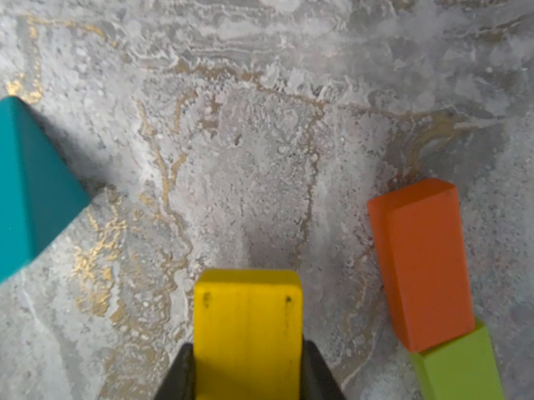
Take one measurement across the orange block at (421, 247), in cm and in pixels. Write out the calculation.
True size ≈ 6.1 cm
Opposite edges: (409, 186), (440, 343)
Size in pixels = sqrt((440 - 409)^2 + (343 - 186)^2) = 160 px
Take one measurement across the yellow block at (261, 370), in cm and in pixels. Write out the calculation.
True size ≈ 2.7 cm
Opposite edges: (196, 370), (300, 371)
Size in pixels = sqrt((300 - 196)^2 + (371 - 370)^2) = 104 px
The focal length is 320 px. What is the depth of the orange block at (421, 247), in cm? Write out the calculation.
Distance = focal length * true size / size in pixels = 320 * 6.1 / 160 = 12.2 cm
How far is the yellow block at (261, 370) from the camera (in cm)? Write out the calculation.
Distance = focal length * true size / size in pixels = 320 * 2.7 / 104 = 8.3 cm
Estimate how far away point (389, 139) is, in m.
0.13
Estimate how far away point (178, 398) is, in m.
0.07
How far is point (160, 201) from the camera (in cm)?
11.8
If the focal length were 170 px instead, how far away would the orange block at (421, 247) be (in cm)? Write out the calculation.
Distance = focal length * true size / size in pixels = 170 * 6.1 / 160 = 6.5 cm
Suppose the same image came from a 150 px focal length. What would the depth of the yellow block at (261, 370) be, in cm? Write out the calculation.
Distance = focal length * true size / size in pixels = 150 * 2.7 / 104 = 3.9 cm
